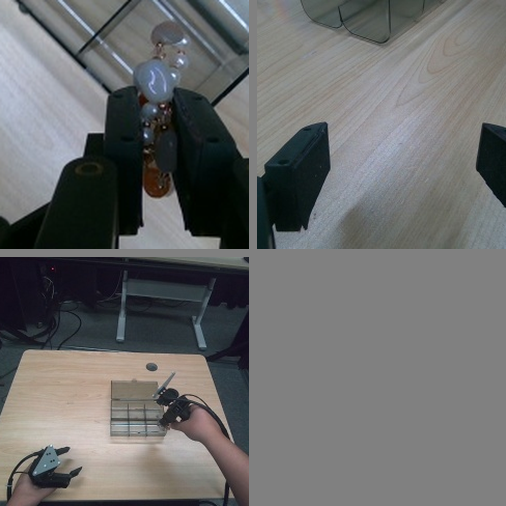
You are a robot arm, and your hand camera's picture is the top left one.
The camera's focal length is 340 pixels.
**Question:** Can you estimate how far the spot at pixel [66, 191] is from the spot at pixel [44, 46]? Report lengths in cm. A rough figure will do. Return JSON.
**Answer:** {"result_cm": 14}

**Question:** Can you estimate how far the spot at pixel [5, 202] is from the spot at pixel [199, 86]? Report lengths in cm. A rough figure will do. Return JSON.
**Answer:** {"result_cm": 14}

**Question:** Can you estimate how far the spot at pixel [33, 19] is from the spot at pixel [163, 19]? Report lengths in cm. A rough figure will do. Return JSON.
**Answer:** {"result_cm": 7}

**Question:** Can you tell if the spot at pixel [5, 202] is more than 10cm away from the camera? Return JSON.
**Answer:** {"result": true}

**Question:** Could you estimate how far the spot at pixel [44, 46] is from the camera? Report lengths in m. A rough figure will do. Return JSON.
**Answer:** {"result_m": 0.19}

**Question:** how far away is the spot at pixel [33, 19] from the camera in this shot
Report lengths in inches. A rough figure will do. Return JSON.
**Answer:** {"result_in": 7}

